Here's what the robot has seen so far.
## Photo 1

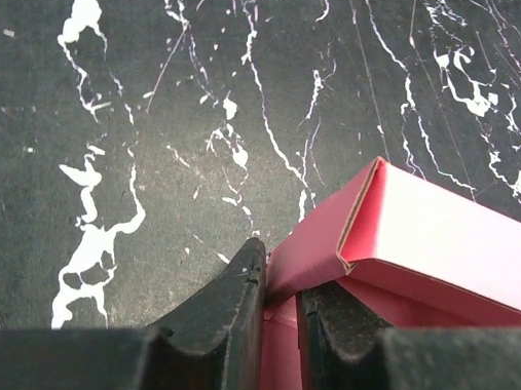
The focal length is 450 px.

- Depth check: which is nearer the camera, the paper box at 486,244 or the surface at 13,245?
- The paper box at 486,244
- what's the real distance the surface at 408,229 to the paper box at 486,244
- 0.02 meters
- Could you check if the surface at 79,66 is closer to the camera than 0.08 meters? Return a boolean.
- False
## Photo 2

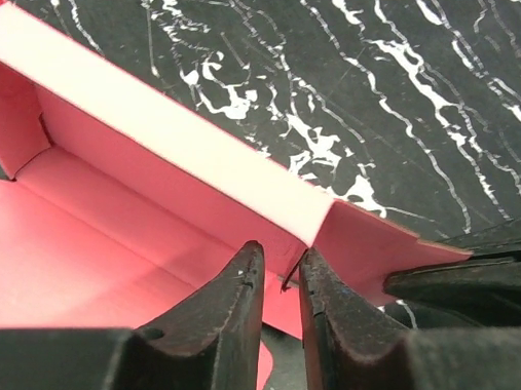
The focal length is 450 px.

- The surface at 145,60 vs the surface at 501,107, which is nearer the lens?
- The surface at 145,60
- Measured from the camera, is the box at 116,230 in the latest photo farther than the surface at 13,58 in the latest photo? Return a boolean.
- True
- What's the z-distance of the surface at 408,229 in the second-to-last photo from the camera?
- 0.08 meters
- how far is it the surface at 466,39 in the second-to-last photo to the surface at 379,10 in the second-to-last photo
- 0.05 meters
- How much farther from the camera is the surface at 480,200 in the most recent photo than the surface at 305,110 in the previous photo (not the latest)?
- 0.07 meters
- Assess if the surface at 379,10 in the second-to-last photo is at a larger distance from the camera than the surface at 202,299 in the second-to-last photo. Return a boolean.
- True
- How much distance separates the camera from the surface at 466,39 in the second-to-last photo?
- 0.24 meters
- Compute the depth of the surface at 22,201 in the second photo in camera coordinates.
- 0.20 meters
